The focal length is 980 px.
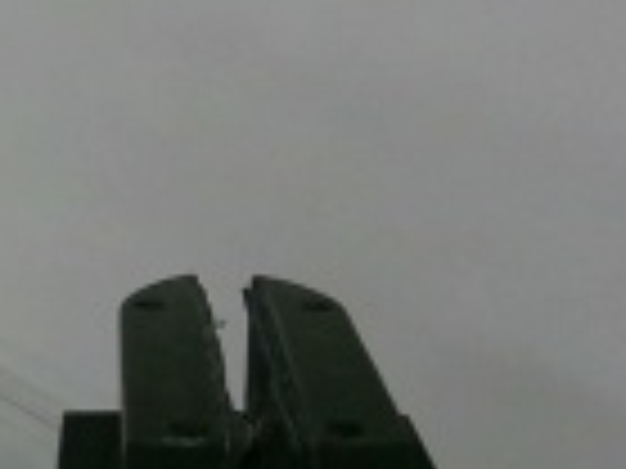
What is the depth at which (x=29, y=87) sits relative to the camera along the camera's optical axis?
204 mm

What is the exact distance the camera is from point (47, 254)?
0.183 meters

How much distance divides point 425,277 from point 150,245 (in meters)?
0.053

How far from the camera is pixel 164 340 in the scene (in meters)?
0.093

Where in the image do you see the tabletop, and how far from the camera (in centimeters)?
[542,96], 22.8 centimeters

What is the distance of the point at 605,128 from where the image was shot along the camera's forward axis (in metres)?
0.226

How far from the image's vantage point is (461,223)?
0.205 metres

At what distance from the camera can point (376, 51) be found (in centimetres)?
22.7

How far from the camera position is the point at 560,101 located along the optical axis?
0.228 meters

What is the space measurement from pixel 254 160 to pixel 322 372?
120 mm

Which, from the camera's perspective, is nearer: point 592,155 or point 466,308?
point 466,308

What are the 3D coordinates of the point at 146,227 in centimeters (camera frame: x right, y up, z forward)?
(-3.3, 0.1, 19.0)

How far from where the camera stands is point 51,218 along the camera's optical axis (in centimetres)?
18.7

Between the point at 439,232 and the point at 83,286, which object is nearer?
the point at 83,286

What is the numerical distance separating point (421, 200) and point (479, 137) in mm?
23

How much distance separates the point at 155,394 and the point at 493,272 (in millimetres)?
125

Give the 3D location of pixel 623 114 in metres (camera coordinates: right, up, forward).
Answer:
(0.066, 0.025, 0.229)
